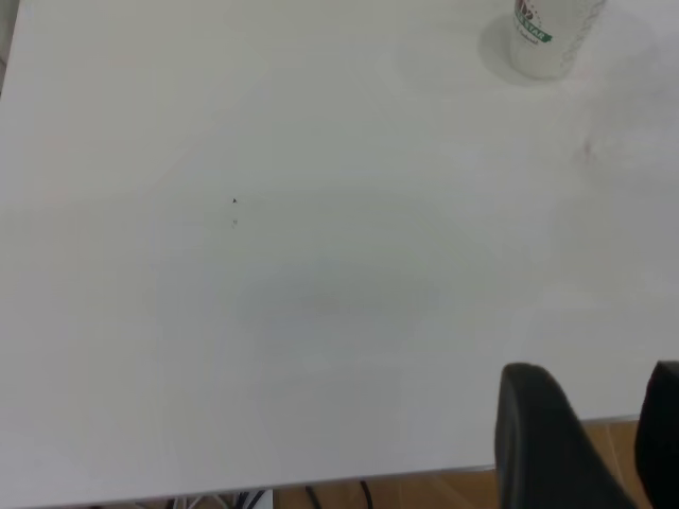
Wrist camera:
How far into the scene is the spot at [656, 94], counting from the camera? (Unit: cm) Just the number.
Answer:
58.6
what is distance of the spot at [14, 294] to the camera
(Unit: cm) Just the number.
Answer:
52.2
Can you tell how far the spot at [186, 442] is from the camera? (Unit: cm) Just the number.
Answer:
46.7
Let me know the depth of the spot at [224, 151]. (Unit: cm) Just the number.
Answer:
57.6
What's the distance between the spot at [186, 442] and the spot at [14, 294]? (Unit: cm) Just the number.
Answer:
19.0
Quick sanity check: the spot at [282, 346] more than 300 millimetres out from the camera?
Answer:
Yep.
